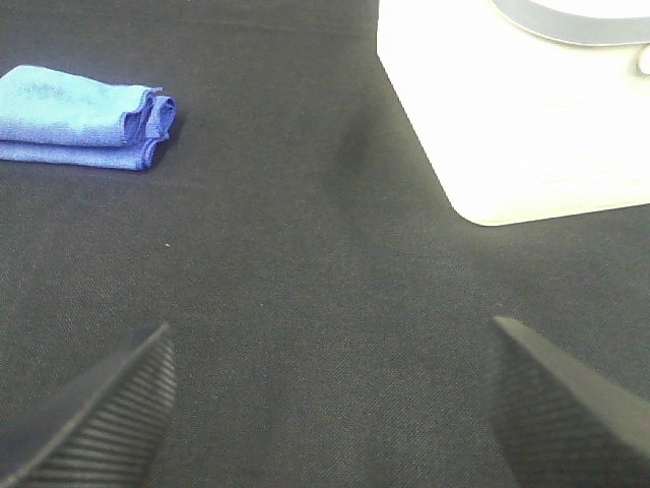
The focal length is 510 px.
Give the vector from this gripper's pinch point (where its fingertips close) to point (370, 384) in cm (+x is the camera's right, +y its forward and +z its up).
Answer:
(2.8, 20.3, -6.9)

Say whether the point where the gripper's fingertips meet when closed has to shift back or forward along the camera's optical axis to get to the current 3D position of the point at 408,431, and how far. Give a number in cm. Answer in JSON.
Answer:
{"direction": "forward", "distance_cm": 18.6}

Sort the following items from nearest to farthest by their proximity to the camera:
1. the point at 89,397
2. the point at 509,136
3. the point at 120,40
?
the point at 89,397, the point at 509,136, the point at 120,40

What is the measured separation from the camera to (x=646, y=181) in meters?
0.358

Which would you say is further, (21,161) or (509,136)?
(21,161)

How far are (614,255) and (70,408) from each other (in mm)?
377

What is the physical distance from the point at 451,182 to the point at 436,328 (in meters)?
0.113

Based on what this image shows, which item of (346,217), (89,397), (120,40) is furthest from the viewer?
(120,40)

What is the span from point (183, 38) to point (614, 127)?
1.535 feet

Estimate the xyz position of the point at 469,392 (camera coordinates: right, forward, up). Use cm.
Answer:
(9.1, 32.3, -10.5)

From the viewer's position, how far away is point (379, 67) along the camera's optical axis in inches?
22.03

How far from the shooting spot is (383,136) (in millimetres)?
488

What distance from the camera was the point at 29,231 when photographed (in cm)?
41.2

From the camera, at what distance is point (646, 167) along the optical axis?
34.3 cm

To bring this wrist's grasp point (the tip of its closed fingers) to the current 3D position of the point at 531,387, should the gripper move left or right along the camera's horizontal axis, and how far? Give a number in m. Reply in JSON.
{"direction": "right", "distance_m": 0.039}

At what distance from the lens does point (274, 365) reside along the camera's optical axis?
33.8 centimetres

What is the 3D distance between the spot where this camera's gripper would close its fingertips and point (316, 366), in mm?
223

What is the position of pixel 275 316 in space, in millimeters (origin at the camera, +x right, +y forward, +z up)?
(-35, 362, -64)

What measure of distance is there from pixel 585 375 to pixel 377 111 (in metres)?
0.446

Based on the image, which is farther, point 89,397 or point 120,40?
point 120,40

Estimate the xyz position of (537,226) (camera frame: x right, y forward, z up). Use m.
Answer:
(0.161, 0.388, 0.000)

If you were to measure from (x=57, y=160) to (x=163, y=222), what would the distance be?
0.121m

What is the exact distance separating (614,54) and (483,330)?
0.185 meters

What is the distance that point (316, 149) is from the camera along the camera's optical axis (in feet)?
1.564

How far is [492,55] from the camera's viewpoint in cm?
28.9

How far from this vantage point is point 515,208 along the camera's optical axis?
0.361 m

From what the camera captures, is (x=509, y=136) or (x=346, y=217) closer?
(x=509, y=136)
